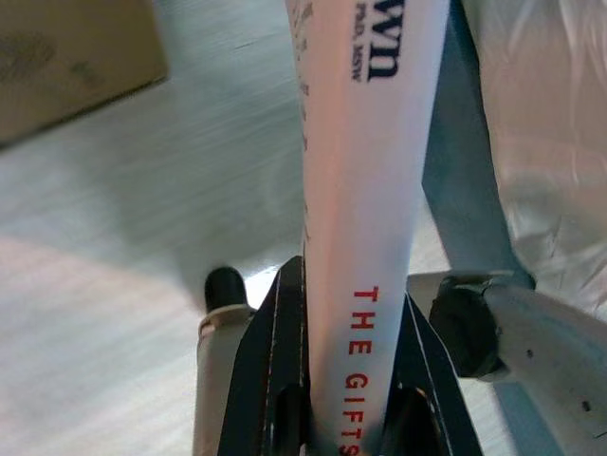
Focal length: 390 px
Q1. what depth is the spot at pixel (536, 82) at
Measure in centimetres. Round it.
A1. It's 40 cm away.

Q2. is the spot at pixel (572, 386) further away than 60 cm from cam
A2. no

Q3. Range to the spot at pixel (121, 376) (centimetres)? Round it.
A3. The camera is 59 cm from the spot at pixel (121, 376).

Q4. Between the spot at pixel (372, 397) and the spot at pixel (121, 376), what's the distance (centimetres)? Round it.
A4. About 64 cm apart.

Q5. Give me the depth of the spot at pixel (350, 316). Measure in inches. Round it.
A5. Somewhere near 2 in.

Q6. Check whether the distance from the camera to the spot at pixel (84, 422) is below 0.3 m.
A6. no

